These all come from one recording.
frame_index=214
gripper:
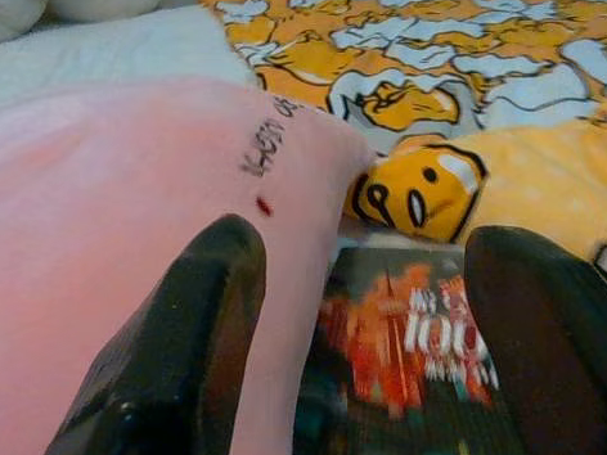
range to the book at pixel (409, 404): 25.6 cm
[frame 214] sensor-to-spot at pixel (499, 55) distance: 67.4 cm
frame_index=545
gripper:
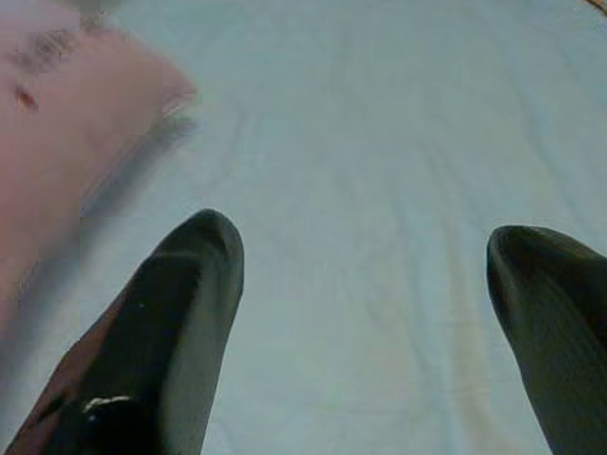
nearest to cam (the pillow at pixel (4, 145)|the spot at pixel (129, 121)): the pillow at pixel (4, 145)
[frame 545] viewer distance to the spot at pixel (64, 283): 30.8 cm
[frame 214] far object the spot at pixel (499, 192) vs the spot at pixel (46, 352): the spot at pixel (499, 192)
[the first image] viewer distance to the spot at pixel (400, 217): 37.4 cm
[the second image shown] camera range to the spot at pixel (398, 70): 58.3 cm
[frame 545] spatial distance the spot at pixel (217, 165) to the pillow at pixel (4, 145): 17.7 cm
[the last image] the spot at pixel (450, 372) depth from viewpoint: 27.8 cm
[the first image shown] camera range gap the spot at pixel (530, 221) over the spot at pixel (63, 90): 9.2 cm
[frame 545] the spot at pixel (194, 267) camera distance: 7.6 cm
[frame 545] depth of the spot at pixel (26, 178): 25.5 cm
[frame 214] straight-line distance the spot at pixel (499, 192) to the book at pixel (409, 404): 16.7 cm
